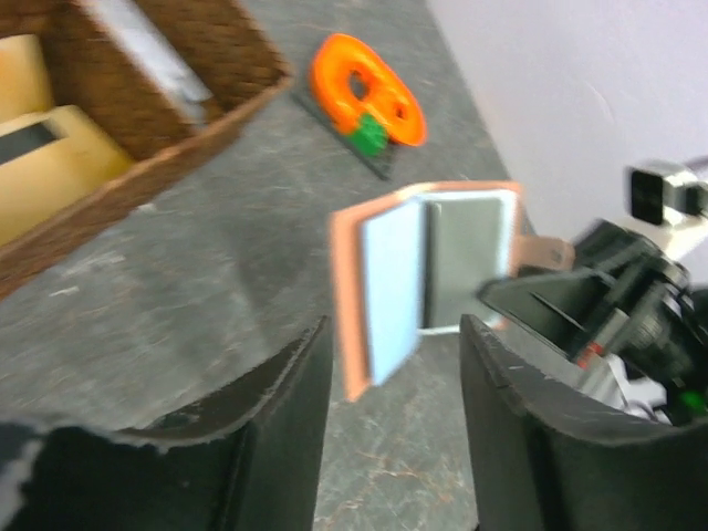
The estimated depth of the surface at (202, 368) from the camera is 30.6 centimeters.
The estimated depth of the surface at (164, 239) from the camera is 32.1 centimeters.
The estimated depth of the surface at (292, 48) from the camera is 48.8 centimeters.
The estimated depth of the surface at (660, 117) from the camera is 62.2 centimeters.
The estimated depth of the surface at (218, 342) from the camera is 31.9 centimeters.
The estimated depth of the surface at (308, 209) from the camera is 41.8 centimeters.
